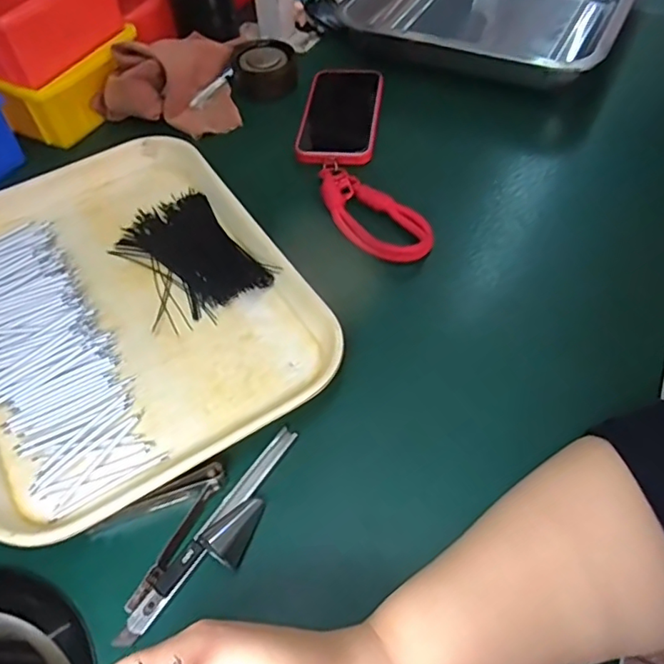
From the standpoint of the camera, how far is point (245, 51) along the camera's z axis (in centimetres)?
55.9

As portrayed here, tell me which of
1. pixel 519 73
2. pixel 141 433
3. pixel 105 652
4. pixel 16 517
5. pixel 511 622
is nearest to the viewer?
pixel 511 622

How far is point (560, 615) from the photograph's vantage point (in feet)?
0.708

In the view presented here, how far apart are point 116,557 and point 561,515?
0.225 metres

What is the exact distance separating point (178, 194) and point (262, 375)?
193 mm

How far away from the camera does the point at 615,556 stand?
0.222m

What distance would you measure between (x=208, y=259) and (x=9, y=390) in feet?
0.517

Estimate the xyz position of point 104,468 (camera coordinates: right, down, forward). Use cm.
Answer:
(-13.1, 7.9, 32.5)

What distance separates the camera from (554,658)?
0.215 meters

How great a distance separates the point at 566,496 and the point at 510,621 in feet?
0.183

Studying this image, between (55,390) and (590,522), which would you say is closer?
(590,522)

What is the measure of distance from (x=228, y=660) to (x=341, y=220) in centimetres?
32.2

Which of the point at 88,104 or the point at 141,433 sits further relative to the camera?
the point at 88,104

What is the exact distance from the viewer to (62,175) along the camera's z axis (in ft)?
1.553

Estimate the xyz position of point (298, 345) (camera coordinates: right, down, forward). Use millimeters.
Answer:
(-22, 9, 371)

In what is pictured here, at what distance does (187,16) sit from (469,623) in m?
0.576

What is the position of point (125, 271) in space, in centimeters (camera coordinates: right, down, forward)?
(-15.3, -4.5, 41.8)

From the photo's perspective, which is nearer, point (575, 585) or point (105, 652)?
point (575, 585)

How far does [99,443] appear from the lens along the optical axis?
33.5 cm

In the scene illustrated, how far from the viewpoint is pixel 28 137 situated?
534 mm

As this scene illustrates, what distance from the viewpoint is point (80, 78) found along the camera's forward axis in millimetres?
501

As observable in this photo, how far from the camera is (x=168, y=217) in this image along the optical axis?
449mm

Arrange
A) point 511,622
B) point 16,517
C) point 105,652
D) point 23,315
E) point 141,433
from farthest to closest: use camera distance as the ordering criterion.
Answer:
1. point 23,315
2. point 141,433
3. point 16,517
4. point 105,652
5. point 511,622
